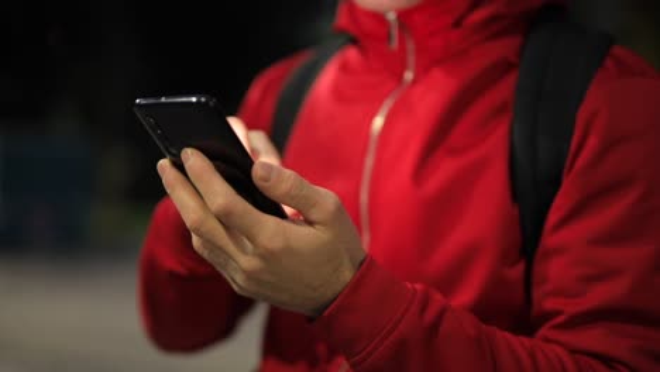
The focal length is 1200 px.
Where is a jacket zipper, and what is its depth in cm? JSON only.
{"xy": [380, 124], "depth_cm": 120.2}
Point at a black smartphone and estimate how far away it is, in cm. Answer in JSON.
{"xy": [203, 138], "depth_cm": 99.5}
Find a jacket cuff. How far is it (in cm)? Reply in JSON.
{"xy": [360, 312], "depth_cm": 100.4}
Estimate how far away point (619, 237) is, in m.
1.063
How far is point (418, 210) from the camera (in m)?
1.148
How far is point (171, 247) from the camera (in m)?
1.248
